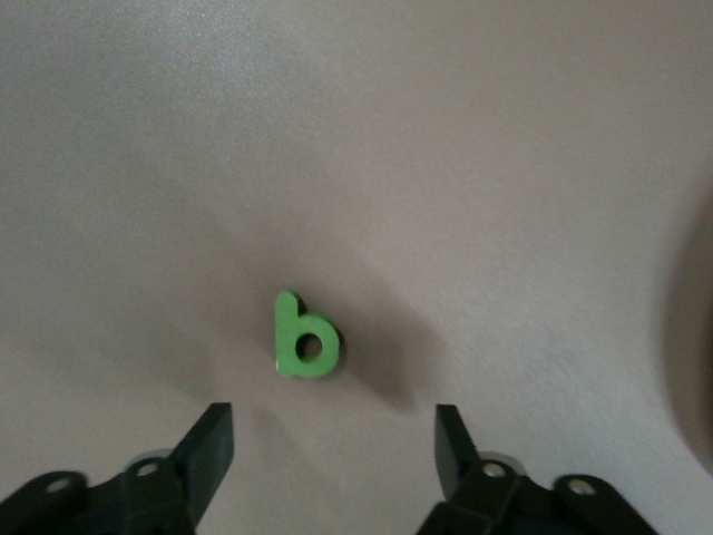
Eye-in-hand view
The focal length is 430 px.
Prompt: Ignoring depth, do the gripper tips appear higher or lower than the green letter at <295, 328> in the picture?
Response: In the picture, the gripper tips appear lower than the green letter at <295, 328>.

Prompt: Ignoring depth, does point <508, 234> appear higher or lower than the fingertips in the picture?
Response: In the picture, point <508, 234> appears higher than the fingertips.

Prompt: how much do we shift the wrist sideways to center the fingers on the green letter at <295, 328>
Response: 13 mm left, approximately.

